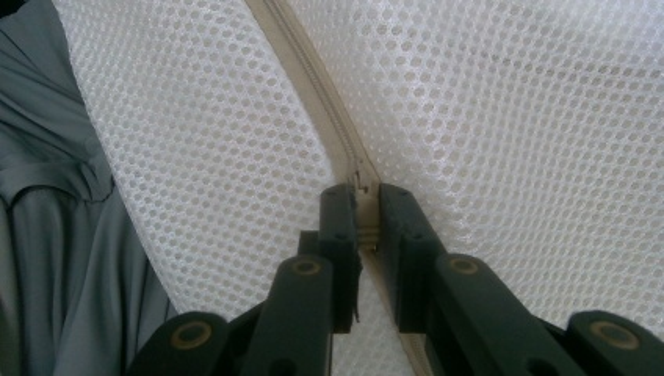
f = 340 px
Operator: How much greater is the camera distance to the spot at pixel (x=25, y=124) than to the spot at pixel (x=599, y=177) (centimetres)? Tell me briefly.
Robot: Close to 8.7 cm.
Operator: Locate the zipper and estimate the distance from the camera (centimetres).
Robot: (x=313, y=86), 10.1 cm
